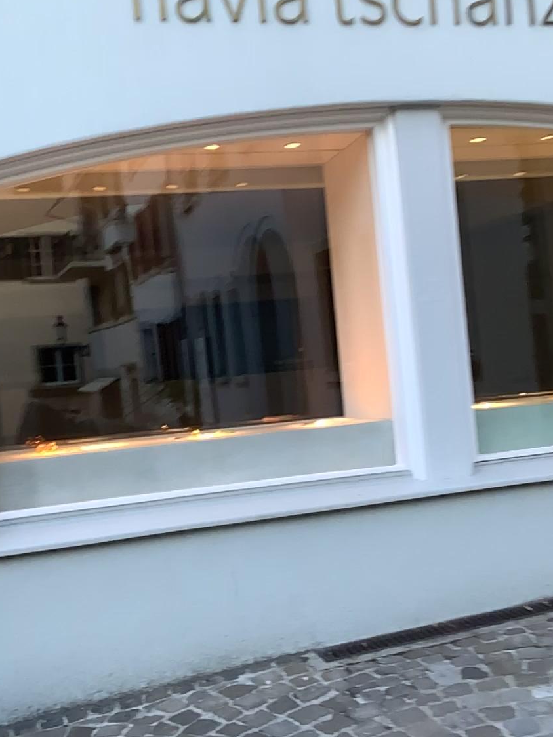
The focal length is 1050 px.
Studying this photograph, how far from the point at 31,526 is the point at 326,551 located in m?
0.99

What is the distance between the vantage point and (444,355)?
378 centimetres

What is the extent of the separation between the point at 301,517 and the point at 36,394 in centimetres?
98

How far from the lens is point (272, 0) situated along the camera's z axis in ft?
11.7

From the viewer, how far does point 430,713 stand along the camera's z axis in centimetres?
299

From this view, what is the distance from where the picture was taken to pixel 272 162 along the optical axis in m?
3.95

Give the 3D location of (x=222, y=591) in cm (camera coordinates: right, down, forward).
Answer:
(-18, 73, 349)

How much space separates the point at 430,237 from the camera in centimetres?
379

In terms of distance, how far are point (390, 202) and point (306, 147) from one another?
0.38 m

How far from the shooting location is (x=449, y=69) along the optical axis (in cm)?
373

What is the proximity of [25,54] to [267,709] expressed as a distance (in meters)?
2.17

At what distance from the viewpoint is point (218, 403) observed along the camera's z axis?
376 centimetres

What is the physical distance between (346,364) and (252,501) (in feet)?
2.65

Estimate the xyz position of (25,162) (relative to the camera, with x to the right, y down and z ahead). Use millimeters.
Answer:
(-794, -653, 3318)

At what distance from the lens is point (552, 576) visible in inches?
150

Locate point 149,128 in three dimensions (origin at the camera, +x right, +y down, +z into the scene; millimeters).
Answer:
(-416, -786, 3413)

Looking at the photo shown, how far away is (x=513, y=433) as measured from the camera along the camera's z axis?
400cm
